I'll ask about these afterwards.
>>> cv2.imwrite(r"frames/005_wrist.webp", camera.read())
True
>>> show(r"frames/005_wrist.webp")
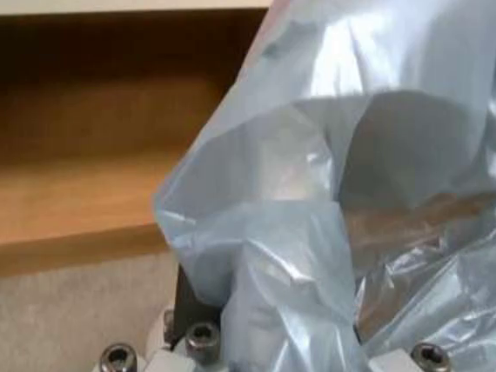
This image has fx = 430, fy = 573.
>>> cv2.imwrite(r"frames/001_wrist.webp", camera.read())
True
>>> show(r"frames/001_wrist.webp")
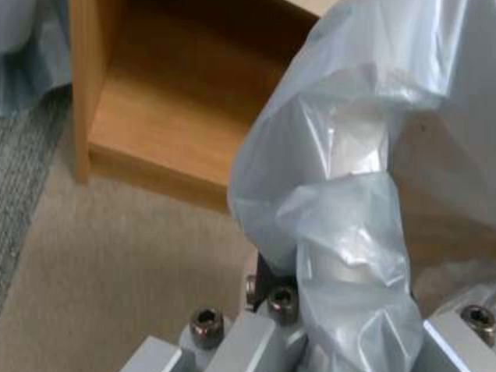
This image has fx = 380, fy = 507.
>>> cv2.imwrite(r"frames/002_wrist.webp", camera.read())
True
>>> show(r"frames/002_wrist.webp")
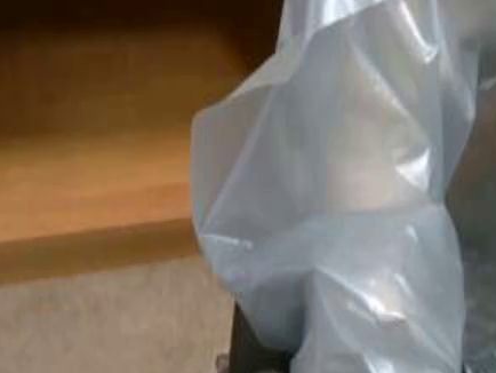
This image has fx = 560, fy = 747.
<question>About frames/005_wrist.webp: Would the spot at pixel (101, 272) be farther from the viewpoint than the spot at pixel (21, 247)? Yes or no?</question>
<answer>yes</answer>
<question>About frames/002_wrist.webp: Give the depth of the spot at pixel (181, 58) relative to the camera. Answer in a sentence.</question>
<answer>The distance from the camera to the spot at pixel (181, 58) comes out to 24.0 inches.</answer>
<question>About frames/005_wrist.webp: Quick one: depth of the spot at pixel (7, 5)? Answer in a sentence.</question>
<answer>The distance from the camera to the spot at pixel (7, 5) comes out to 11.5 inches.</answer>
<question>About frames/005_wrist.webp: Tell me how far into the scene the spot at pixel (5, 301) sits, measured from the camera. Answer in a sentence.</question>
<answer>As far as I can tell, the spot at pixel (5, 301) is 18.4 inches from the camera.</answer>
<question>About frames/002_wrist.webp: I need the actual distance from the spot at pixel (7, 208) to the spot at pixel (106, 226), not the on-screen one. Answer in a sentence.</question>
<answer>Going straight from the spot at pixel (7, 208) to the spot at pixel (106, 226) covers 3.2 inches.</answer>
